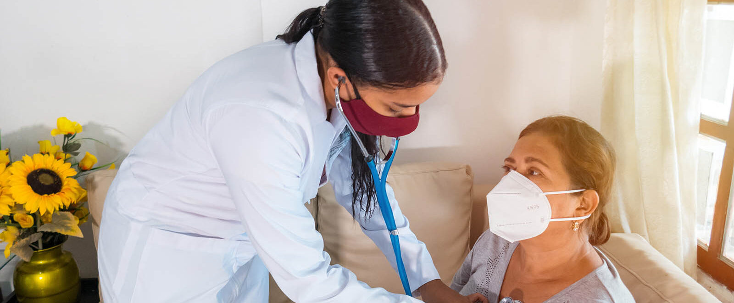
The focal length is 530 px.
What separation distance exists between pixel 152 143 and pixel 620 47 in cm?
142

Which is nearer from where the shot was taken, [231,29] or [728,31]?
[728,31]

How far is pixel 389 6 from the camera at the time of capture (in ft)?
2.88

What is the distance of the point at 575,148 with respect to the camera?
1.23 metres

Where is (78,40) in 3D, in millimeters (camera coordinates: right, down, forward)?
(-1055, -407, 1946)

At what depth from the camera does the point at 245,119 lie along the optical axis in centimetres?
91

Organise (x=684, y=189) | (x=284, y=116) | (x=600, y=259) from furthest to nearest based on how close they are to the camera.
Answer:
(x=684, y=189), (x=600, y=259), (x=284, y=116)

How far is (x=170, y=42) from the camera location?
1.97m

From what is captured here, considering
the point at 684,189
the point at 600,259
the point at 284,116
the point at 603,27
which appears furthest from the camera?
the point at 603,27

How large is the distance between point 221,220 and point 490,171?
1.35 meters

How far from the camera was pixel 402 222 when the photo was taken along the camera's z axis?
1.41m

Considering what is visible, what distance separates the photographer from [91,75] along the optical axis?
6.50ft

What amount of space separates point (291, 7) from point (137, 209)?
1.07 meters

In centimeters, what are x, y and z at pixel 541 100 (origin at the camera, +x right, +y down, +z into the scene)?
(69, -20, 210)

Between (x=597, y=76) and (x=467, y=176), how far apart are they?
0.63m

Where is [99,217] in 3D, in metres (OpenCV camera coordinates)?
(-0.92, 0.23, 1.84)

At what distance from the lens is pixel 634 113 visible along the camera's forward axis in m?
1.65

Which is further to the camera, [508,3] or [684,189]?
[508,3]

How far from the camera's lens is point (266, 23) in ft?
6.45

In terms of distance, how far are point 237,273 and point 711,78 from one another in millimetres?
1546

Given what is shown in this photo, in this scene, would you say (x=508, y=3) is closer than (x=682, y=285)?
No

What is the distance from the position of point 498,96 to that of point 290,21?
0.85 meters

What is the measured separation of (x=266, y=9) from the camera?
1.95 meters
